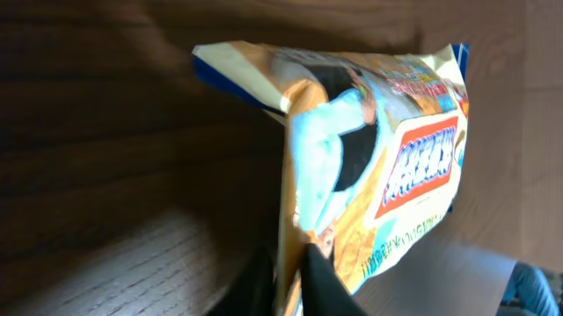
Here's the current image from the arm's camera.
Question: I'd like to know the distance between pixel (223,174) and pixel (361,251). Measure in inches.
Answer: About 2.7in apart.

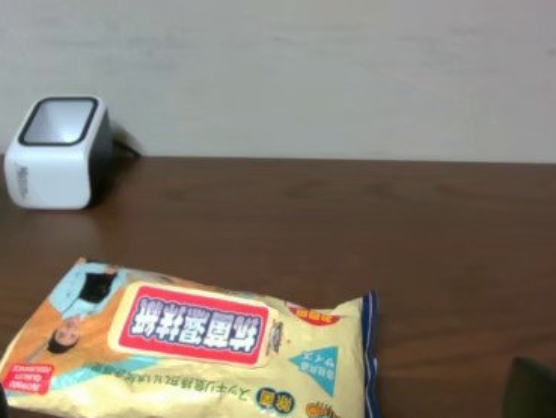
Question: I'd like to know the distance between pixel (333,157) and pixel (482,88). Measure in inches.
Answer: About 7.0in apart.

